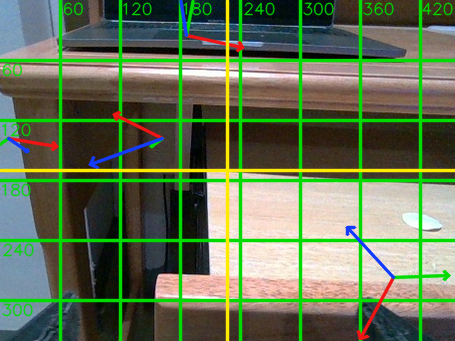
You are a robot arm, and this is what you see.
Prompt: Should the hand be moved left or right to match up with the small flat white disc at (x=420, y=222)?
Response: right

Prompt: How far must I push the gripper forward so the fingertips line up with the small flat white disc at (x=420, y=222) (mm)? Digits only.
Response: 159

